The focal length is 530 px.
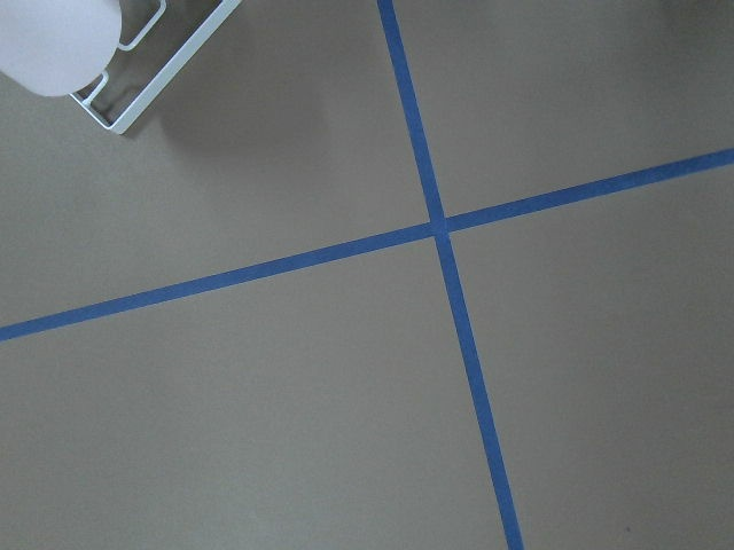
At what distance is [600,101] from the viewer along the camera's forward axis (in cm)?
34.2

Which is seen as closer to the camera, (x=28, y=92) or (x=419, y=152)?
(x=419, y=152)

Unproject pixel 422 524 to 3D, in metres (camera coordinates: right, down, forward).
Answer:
(0.037, 0.166, 0.359)

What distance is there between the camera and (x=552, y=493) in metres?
0.348

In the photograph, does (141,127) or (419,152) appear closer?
(419,152)

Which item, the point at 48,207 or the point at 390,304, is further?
the point at 48,207

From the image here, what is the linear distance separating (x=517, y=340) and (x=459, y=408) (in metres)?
0.059

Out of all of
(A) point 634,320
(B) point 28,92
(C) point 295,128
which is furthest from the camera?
(B) point 28,92

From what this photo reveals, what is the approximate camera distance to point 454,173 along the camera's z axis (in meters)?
0.354

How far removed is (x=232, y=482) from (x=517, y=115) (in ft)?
1.041

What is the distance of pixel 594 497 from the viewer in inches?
13.57

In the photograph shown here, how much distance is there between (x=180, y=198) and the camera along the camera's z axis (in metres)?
0.376

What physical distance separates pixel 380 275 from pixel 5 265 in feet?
0.914

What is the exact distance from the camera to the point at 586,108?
0.343 meters

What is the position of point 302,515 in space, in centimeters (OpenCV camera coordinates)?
(-4.5, 16.4, 36.9)

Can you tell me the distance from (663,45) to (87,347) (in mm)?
441

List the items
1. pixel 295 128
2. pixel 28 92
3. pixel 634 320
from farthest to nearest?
pixel 28 92 > pixel 295 128 > pixel 634 320

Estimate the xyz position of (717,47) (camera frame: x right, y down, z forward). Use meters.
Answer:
(0.220, -0.145, 0.333)

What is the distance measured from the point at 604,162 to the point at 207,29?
0.281 metres

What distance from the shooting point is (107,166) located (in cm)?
38.3

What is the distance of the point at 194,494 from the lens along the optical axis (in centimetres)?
37.8

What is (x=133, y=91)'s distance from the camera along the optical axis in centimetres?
37.8

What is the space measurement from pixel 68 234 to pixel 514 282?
12.50 inches
